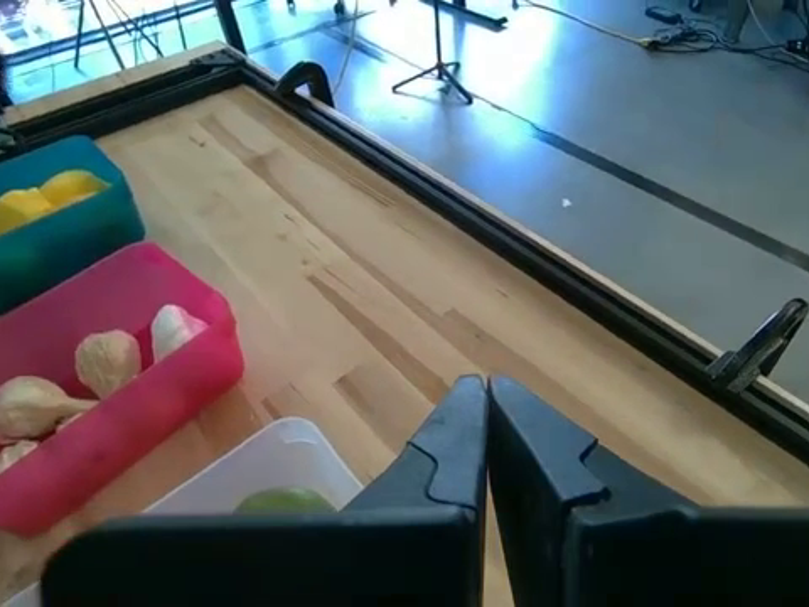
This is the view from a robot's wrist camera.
Q1. Tell me whether the pink-red basket @ x=61, y=397 sits left of the fingers.
A1. yes

Q2. To aim straight at the pink-red basket @ x=61, y=397, how far up or down in the gripper's frame should the gripper travel? Reply in plain English.
A2. The up/down offset of the pink-red basket @ x=61, y=397 from the tool axis, in the gripper frame, is 13.3 cm down.

Q3. I need the approach-axis distance from the fingertips to the pink-red basket @ x=61, y=397. Reply in plain English.
A3. The forward offset of the pink-red basket @ x=61, y=397 from the gripper's fingertips along the approach axis is 22.7 cm.

